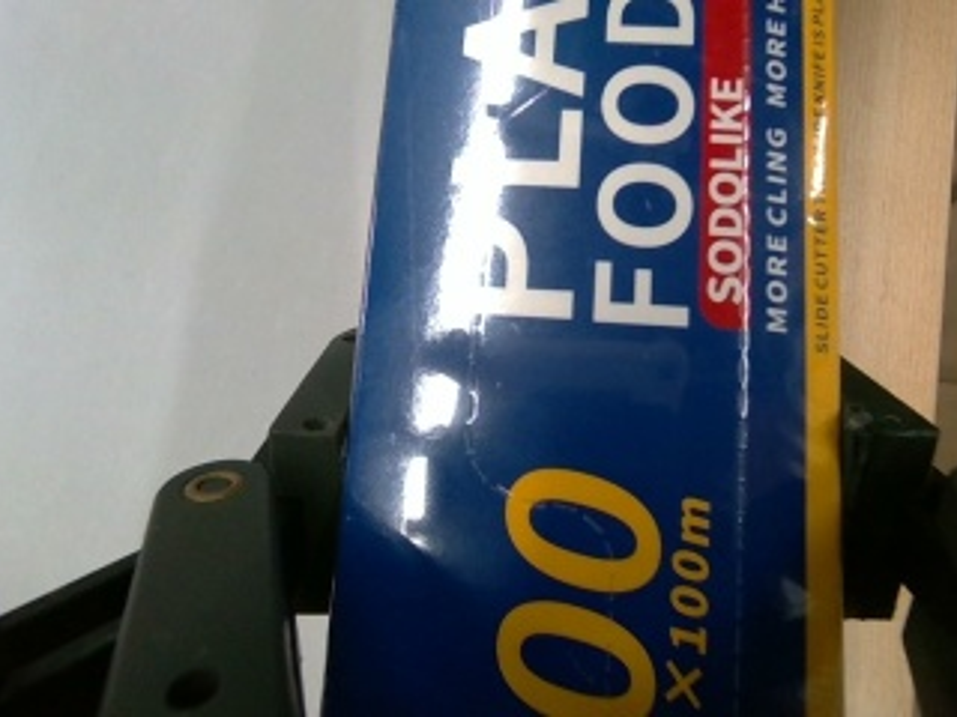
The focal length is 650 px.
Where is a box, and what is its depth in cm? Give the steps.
Position in the image: (593, 569)
Opposite edges: (360, 358), (838, 358)
Apparent size = 838 - 360 = 478 px
Physical size ~ 5.5 cm
Depth = focal length * physical size / apparent size = 650 * 5.5 / 478 = 7.5 cm
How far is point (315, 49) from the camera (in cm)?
18.0
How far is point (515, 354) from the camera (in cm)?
7.5
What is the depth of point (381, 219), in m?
0.08
